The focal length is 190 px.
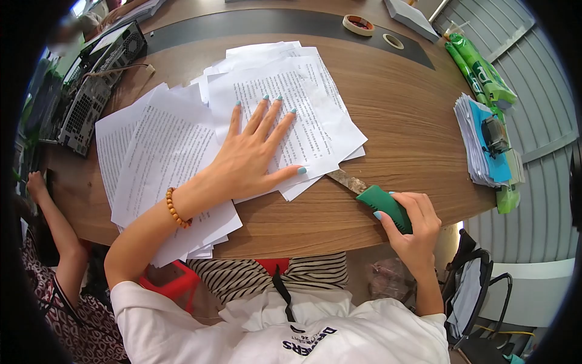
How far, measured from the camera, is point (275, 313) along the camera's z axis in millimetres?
329

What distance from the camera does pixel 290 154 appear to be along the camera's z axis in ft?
0.833

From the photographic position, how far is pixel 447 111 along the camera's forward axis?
341mm

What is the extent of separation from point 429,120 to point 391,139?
14.1 centimetres

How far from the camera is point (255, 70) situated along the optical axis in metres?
0.266

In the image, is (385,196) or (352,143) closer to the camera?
(385,196)

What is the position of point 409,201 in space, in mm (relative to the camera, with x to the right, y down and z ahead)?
(142, 23, 210)

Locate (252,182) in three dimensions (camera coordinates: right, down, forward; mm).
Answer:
(-54, -2, 218)

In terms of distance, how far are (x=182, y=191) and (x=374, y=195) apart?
9.38 inches

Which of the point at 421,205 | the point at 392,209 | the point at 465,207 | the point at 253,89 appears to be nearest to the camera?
the point at 421,205

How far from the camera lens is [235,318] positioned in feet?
1.134

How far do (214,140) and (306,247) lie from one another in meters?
0.191

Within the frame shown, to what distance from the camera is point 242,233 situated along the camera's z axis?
22.7 cm

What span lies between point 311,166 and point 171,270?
1049 mm

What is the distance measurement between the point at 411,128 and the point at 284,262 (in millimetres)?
462

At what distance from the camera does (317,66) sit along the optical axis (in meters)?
0.288

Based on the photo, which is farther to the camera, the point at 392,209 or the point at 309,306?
the point at 309,306

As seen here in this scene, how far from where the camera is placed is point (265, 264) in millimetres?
504

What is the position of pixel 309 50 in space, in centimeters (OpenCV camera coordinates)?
(2.0, -25.7, 29.3)

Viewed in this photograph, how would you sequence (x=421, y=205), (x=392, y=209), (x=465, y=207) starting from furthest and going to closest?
(x=465, y=207) → (x=392, y=209) → (x=421, y=205)

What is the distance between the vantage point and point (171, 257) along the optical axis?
0.627 feet

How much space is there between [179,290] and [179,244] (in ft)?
2.239
